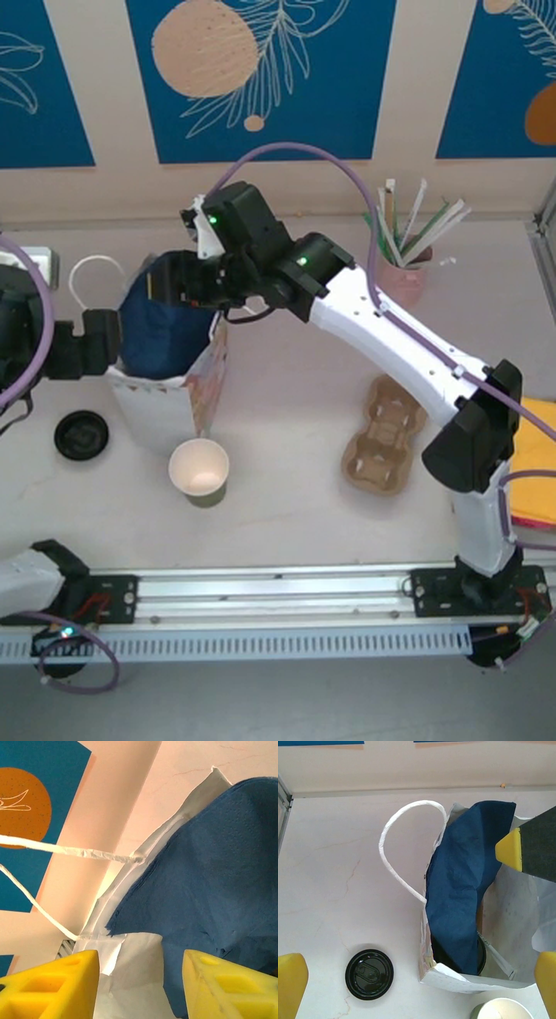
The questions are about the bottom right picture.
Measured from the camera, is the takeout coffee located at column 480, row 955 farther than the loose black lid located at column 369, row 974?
Nope
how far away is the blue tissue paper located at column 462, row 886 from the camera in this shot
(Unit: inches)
11.9 in
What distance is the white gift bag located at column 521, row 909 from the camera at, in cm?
31.1 cm
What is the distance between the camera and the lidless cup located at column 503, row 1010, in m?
0.341 m
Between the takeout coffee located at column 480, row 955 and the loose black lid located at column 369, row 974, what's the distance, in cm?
22.0 cm
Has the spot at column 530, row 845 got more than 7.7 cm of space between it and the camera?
Yep
